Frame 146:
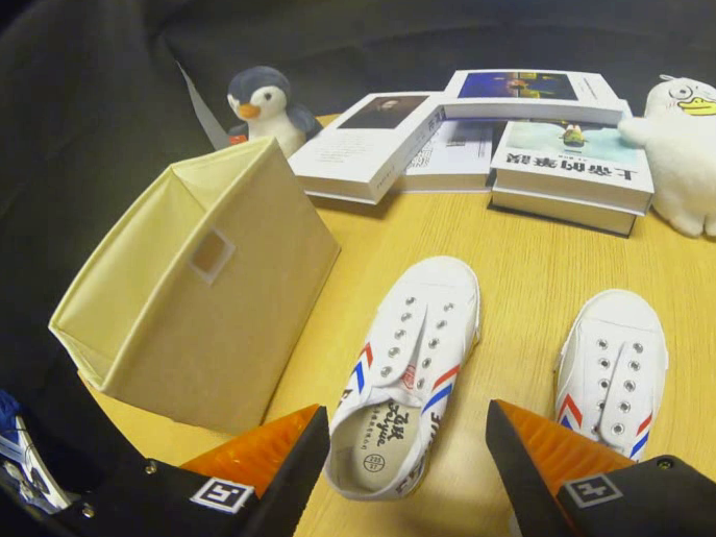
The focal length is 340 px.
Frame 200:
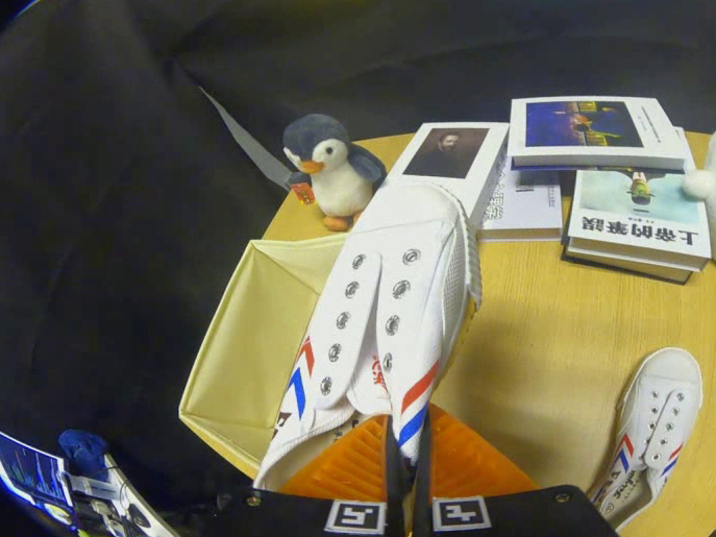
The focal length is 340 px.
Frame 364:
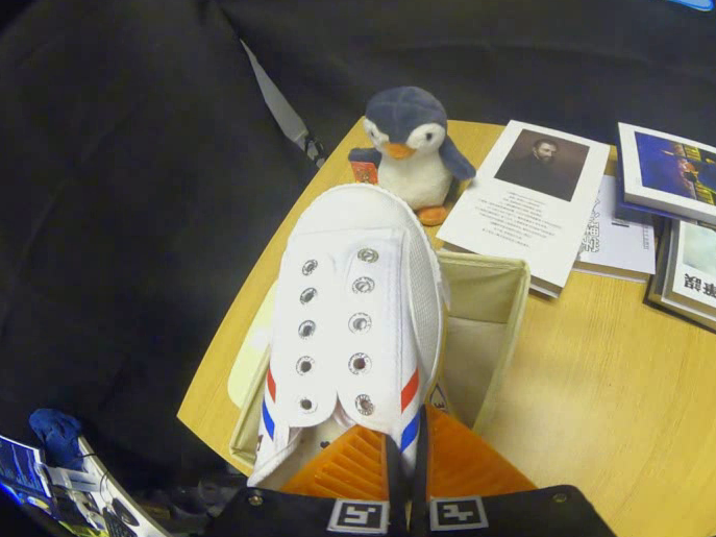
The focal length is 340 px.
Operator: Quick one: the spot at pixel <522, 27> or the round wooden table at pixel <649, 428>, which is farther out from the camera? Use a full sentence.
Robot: Measured from the camera, the farther of the round wooden table at pixel <649, 428> and the spot at pixel <522, 27> is the spot at pixel <522, 27>.
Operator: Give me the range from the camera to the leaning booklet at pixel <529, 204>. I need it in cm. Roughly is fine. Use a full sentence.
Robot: The picture puts the leaning booklet at pixel <529, 204> at a depth of 38 cm.
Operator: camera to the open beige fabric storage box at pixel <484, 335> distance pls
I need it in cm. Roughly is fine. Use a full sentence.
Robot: The picture puts the open beige fabric storage box at pixel <484, 335> at a depth of 38 cm.
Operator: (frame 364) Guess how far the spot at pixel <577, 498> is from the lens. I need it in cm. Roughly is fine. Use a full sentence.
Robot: The distance between the lens and the spot at pixel <577, 498> is 5 cm.
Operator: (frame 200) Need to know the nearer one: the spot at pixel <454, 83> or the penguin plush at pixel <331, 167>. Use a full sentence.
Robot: Looking at the spot at pixel <454, 83> and the penguin plush at pixel <331, 167>, what sits nearer the lens is the penguin plush at pixel <331, 167>.
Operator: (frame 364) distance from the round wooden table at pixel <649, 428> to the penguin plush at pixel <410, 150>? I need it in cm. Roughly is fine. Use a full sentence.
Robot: The round wooden table at pixel <649, 428> and the penguin plush at pixel <410, 150> sit about 48 cm from each other.
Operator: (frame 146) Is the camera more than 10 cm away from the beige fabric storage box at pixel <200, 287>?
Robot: yes
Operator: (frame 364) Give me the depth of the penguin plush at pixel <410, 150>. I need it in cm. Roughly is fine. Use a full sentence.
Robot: From the lens, the penguin plush at pixel <410, 150> is about 37 cm away.
